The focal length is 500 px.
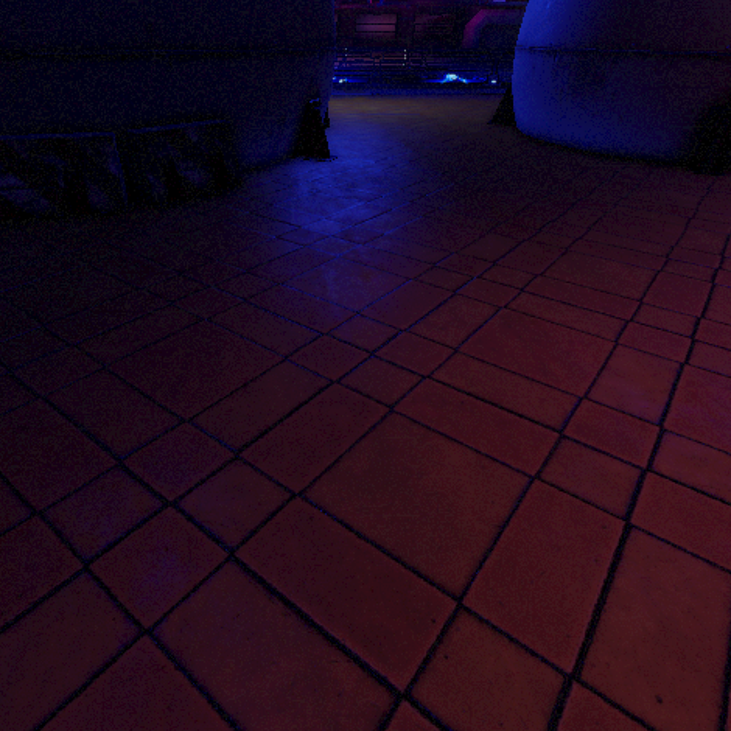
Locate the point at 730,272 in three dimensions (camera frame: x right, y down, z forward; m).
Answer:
(3.54, -0.92, 5.26)

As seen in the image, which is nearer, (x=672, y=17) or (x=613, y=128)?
(x=672, y=17)

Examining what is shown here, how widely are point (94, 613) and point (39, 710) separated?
0.34 m

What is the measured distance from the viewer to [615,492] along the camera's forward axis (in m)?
2.70

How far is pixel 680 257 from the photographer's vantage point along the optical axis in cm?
556

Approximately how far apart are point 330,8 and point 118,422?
8.66 m

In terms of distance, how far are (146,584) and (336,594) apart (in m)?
0.80

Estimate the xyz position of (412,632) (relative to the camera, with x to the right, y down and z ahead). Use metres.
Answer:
(0.17, 1.04, 1.99)

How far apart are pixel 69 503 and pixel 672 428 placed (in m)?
3.38

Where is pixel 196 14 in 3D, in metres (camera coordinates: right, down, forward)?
(-2.26, -4.65, 6.28)

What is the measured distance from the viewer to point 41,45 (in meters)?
5.83

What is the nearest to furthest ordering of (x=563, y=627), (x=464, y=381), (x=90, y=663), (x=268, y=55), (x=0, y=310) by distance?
(x=90, y=663) → (x=563, y=627) → (x=464, y=381) → (x=0, y=310) → (x=268, y=55)

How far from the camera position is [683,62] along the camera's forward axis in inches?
337

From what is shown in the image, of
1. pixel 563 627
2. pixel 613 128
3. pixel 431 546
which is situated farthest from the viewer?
pixel 613 128

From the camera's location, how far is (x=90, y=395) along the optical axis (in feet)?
9.89

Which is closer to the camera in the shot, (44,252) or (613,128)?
(44,252)

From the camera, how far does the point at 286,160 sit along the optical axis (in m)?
8.78

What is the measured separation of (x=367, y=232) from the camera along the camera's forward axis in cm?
579

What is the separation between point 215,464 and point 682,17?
401 inches

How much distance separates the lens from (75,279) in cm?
438

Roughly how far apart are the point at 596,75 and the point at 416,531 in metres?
10.1

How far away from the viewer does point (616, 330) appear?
4.14 m

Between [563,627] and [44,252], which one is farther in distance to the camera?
[44,252]
